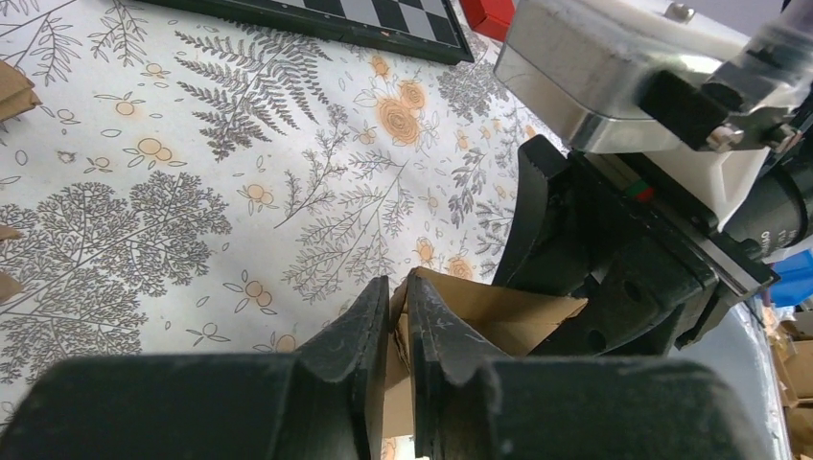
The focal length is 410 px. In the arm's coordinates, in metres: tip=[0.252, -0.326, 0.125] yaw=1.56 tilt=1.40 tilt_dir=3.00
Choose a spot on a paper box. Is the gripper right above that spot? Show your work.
Paper box: pixel (515, 316)
Where the gripper would land: (402, 286)
Gap right in the image ≈ 0.075 m
Gap up in the image ≈ 0.005 m, after correcting for the viewing angle (in raw pixels, the point is below the landing spot)
Image right, in the arm's axes = (cos(yaw), sin(yaw)) = (cos(1.56), sin(1.56)) = (0.011, 1.000)
Image up, in the arm's axes = (-sin(yaw), cos(yaw)) = (-1.000, 0.011)
Move = gap right · image right + gap up · image up = 0.075 · (0.011, 1.000) + 0.005 · (-1.000, 0.011) = (-0.004, 0.075) m
Goal = tip + move = (0.252, -0.326) + (-0.004, 0.075) = (0.248, -0.251) m
Distance to move = √((-0.004)² + 0.075²) = 0.075 m
Lined up (within 0.02 m)? 0.075 ≥ 0.02, so no
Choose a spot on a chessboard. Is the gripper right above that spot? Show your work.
Chessboard: pixel (410, 28)
Where the gripper would land: (402, 286)
Gap right in the image ≈ 0.067 m
Gap up in the image ≈ 0.294 m
Image right, in the arm's axes = (cos(yaw), sin(yaw)) = (cos(1.56), sin(1.56)) = (0.011, 1.000)
Image up, in the arm's axes = (-sin(yaw), cos(yaw)) = (-1.000, 0.011)
Move = gap right · image right + gap up · image up = 0.067 · (0.011, 1.000) + 0.294 · (-1.000, 0.011) = (-0.293, 0.070) m
Goal = tip + move = (0.252, -0.326) + (-0.293, 0.070) = (-0.041, -0.256) m
Distance to move = √((-0.293)² + 0.070²) = 0.301 m
Lined up (within 0.02 m)? 0.301 ≥ 0.02, so no
